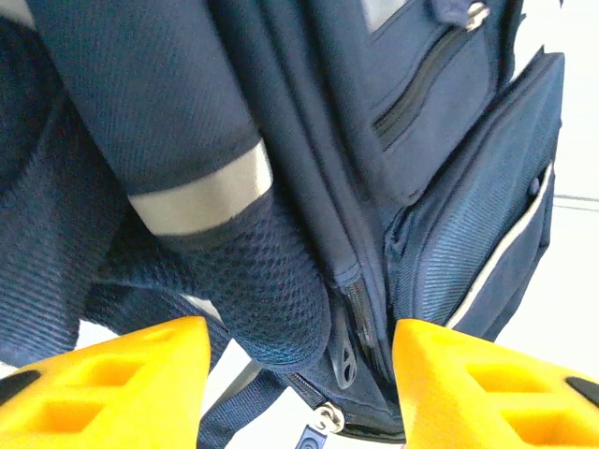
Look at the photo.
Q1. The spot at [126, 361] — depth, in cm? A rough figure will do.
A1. 7

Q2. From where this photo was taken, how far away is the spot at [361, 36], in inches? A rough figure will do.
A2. 4

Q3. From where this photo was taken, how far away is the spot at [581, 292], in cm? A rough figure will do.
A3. 64

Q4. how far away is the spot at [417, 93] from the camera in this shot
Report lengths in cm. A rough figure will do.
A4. 14

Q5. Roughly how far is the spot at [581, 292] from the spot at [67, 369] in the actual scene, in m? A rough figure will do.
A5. 0.80

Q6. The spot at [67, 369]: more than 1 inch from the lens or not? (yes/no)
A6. yes

